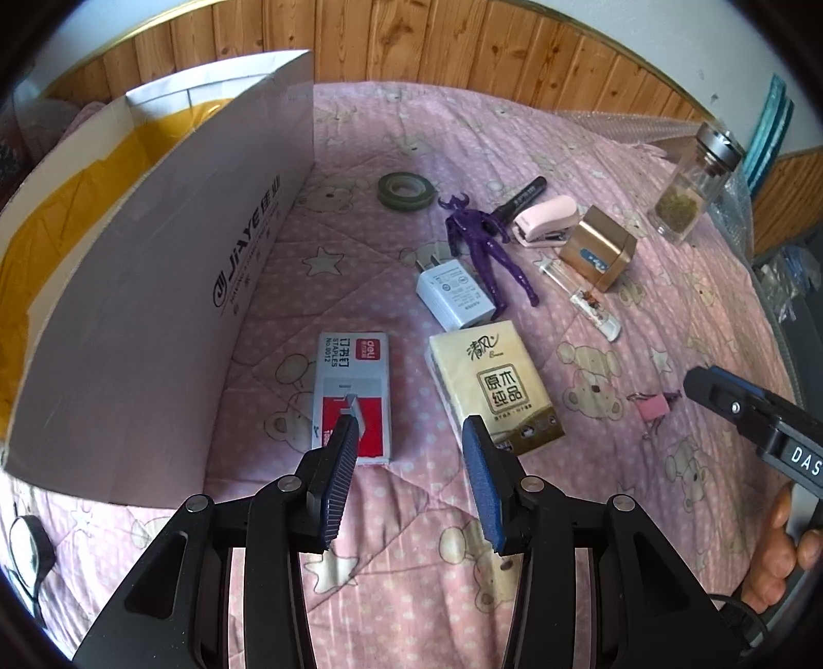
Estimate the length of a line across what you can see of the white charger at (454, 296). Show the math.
Physical span ≈ 3.4 cm
Edges: (431, 314), (475, 281)
Span in pixels = √((475 - 431)² + (314 - 281)²) = 55 px
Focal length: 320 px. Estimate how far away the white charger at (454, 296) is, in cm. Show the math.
Depth = focal length × physical span / span in pixels = 320 × 3.4 / 55 = 19.8 cm
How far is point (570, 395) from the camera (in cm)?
18.2
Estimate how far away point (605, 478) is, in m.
0.156
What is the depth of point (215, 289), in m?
0.138
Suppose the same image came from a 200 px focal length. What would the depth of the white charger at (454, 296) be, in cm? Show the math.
Depth = focal length × physical span / span in pixels = 200 × 3.4 / 55 = 12.4 cm
